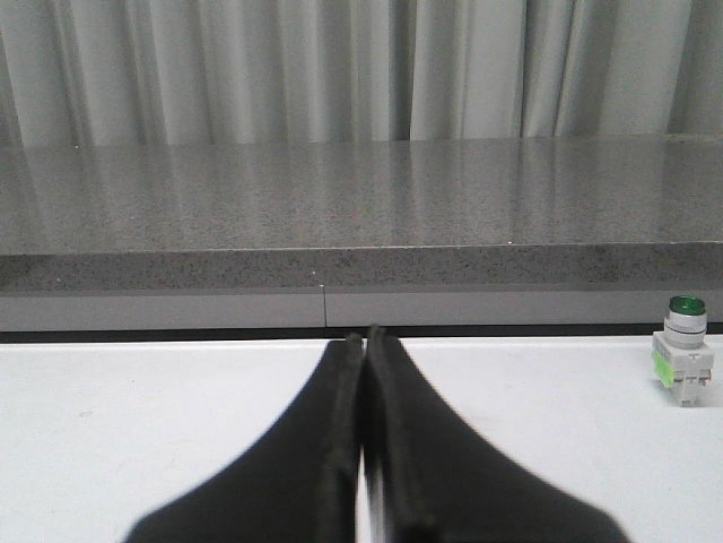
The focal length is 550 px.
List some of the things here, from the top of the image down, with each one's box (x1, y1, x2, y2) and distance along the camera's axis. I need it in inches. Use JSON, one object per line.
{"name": "gray curtain", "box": [0, 0, 723, 147], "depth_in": 42.9}
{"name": "white bottle with green cap", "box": [653, 295, 714, 406], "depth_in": 16.5}

